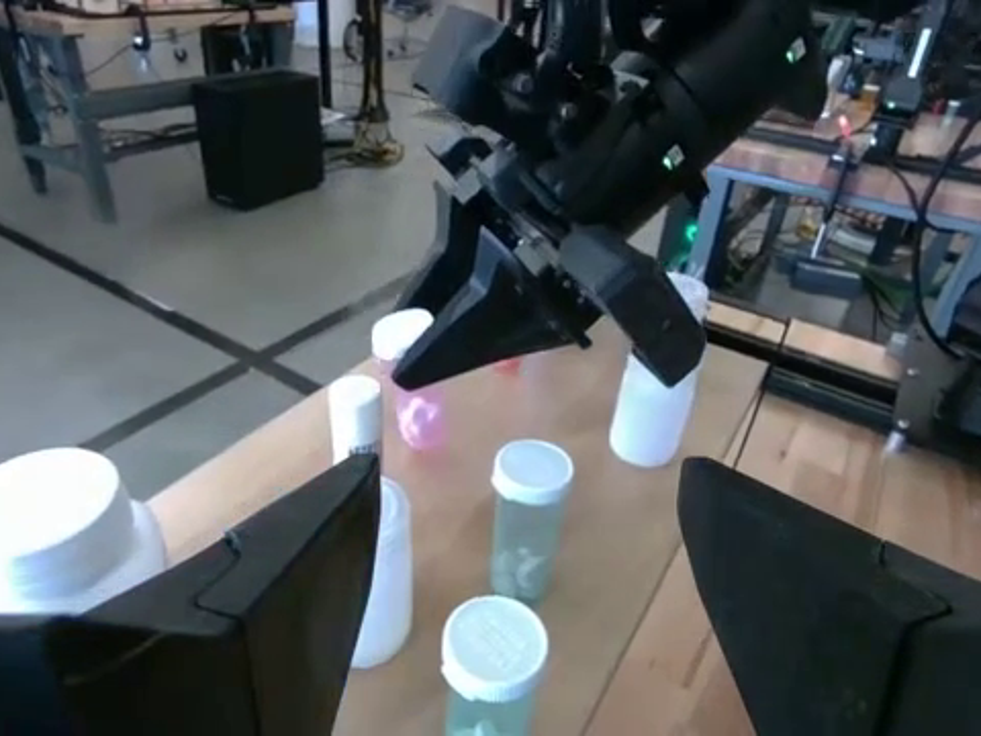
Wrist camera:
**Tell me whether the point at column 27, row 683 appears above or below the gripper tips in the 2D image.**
In the 2D image, the point at column 27, row 683 is below the gripper tips.

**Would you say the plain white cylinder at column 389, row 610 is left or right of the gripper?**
Horizontally, the plain white cylinder at column 389, row 610 is offset from the gripper to the left.

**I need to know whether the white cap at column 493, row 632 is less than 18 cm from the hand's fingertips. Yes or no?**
Yes

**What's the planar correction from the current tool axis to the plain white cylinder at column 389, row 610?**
To center the plain white cylinder at column 389, row 610 on the tool axis, the gripper moves 4.0 cm to the left and 8.5 cm down.

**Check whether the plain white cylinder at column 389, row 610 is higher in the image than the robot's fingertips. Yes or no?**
No.

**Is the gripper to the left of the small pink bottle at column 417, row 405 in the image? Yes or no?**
No

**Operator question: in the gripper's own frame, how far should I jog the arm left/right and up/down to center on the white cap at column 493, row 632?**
Aligning the claw with the white cap at column 493, row 632 in gripper coordinates takes 0.8 cm to the left and 6.3 cm down.

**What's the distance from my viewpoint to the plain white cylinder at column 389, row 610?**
The distance between the lens and the plain white cylinder at column 389, row 610 is 20.7 cm.

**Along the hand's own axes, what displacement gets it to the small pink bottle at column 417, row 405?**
The TCP reaches the small pink bottle at column 417, row 405 after a tool-frame translation of 4.3 cm to the left, 7.1 cm down and 20.5 cm forward.

